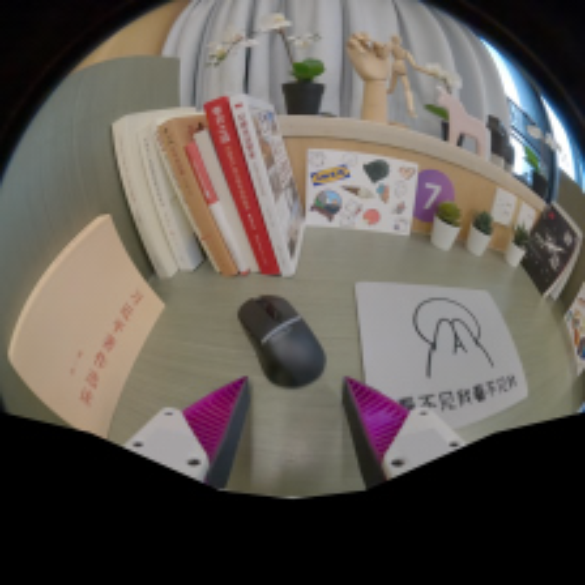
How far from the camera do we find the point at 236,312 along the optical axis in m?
0.268

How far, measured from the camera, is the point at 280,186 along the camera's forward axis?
11.12 inches

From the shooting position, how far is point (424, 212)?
0.388 m

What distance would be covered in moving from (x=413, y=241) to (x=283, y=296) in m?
0.284

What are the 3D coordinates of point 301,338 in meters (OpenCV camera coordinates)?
(0.008, 0.041, 0.199)

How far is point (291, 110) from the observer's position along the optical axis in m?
0.335

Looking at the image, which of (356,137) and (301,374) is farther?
(356,137)

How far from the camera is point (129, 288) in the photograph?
22.0 cm

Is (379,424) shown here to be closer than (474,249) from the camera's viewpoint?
Yes

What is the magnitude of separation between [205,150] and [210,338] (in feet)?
0.694

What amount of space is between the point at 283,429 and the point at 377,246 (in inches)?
12.57

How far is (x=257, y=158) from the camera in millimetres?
207

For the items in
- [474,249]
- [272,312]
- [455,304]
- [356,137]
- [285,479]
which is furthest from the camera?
[474,249]

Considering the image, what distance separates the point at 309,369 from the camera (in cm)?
19.2

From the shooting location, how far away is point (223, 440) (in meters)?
0.082

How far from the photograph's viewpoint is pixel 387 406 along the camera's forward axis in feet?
0.346

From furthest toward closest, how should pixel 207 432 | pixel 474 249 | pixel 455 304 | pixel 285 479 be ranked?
pixel 474 249
pixel 455 304
pixel 285 479
pixel 207 432

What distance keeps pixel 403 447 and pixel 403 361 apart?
160mm

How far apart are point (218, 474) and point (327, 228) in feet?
1.343

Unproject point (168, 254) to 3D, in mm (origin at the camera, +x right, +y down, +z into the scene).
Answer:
(-186, -56, 303)

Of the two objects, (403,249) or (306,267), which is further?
(403,249)

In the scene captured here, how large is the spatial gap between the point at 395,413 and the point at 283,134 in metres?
0.408

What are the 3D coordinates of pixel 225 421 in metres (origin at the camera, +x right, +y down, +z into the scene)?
(-0.033, 0.064, 0.096)
